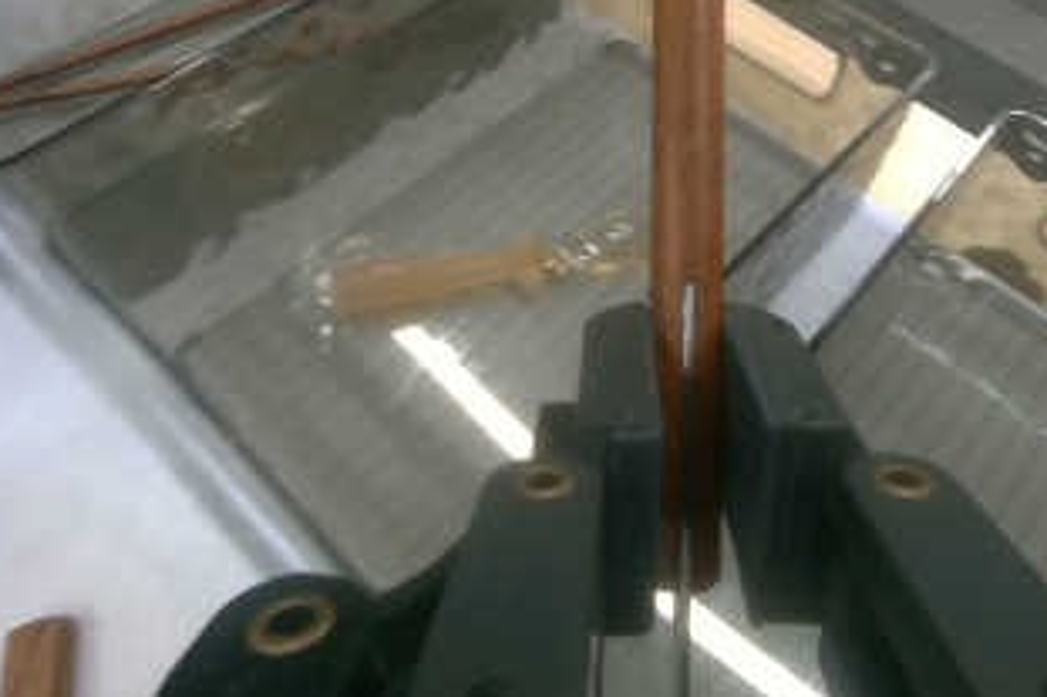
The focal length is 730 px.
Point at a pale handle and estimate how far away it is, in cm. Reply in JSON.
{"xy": [378, 287], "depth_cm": 27.4}
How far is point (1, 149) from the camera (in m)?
0.309
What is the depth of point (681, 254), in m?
0.092
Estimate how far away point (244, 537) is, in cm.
23.9
